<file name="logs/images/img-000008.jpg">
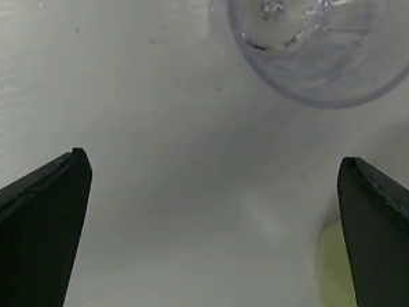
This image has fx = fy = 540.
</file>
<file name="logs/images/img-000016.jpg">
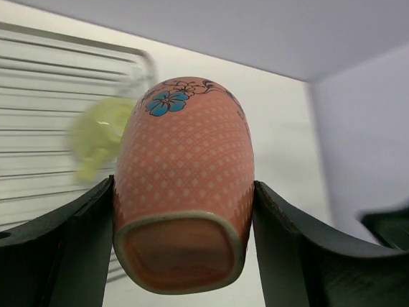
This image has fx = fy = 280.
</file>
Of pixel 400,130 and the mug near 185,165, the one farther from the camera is pixel 400,130.
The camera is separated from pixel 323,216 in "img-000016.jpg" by eighty-six centimetres.
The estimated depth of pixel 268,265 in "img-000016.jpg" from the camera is twelve centimetres.
